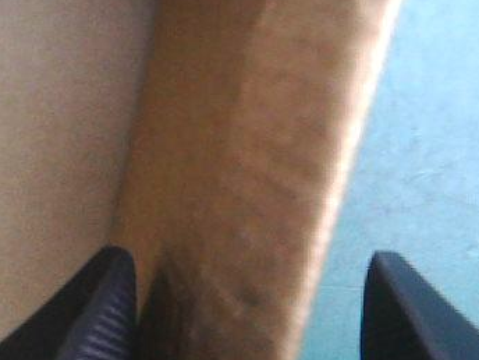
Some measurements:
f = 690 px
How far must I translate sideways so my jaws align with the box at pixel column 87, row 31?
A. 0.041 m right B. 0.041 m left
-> B.
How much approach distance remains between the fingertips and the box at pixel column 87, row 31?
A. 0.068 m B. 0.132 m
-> A.
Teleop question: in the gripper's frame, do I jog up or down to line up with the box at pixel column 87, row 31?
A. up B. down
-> A.
